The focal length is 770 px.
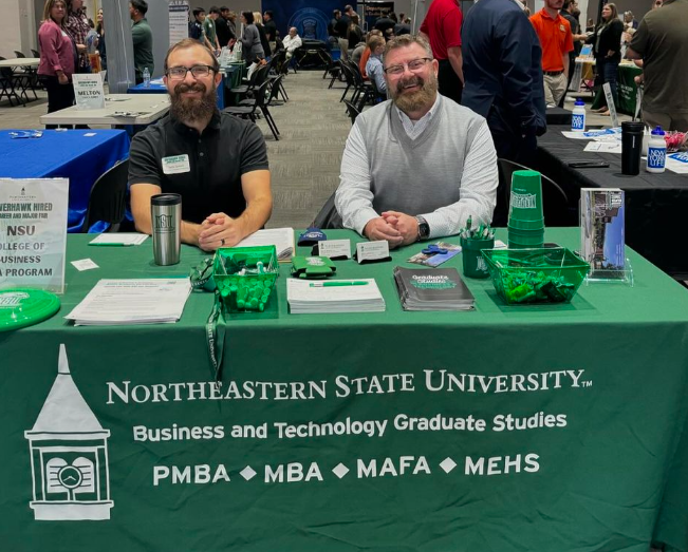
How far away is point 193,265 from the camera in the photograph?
1928 millimetres

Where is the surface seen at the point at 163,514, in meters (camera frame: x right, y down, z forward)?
(-0.37, 0.50, 1.60)

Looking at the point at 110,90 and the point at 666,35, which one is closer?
the point at 666,35

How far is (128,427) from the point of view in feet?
5.12

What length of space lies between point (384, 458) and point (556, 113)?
4.06 m

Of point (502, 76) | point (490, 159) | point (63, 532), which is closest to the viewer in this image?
point (63, 532)

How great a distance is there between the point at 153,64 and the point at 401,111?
6366 mm

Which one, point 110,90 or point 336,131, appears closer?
point 110,90

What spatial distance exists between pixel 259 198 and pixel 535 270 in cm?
116

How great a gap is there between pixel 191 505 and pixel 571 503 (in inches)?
31.4

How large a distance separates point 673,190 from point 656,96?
220 centimetres

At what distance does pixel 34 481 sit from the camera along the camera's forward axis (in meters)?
1.55

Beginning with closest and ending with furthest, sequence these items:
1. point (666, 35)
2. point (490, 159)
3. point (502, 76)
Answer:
point (490, 159) → point (502, 76) → point (666, 35)

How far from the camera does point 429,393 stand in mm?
1592

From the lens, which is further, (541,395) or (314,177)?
(314,177)

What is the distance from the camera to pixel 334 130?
963cm

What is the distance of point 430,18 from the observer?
231 inches

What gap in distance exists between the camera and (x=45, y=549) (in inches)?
62.3

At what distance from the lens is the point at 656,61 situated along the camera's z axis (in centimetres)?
497

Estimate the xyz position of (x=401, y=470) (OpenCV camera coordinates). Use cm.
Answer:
(12, 41, 162)

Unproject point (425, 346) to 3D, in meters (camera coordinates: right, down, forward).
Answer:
(0.16, 0.14, 1.56)

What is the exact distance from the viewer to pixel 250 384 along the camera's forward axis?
156 cm

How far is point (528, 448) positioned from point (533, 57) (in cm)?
270
